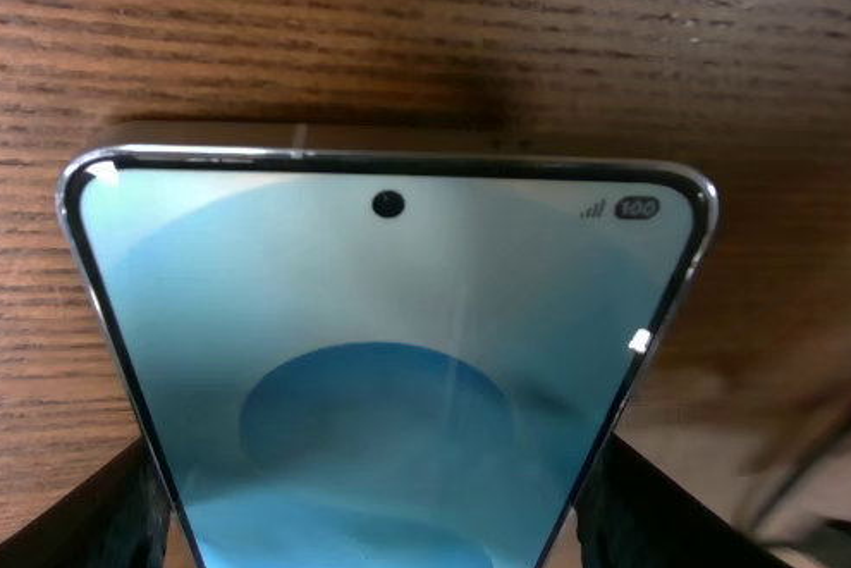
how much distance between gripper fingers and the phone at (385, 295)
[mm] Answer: About 44 millimeters.
